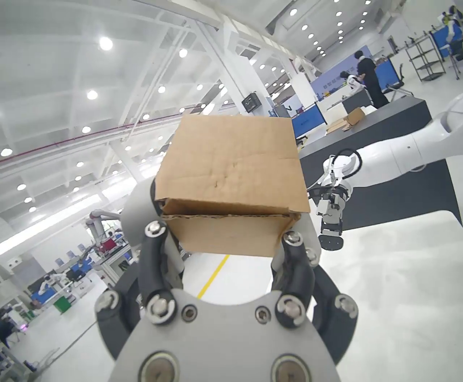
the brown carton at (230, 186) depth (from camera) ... 8.7 cm
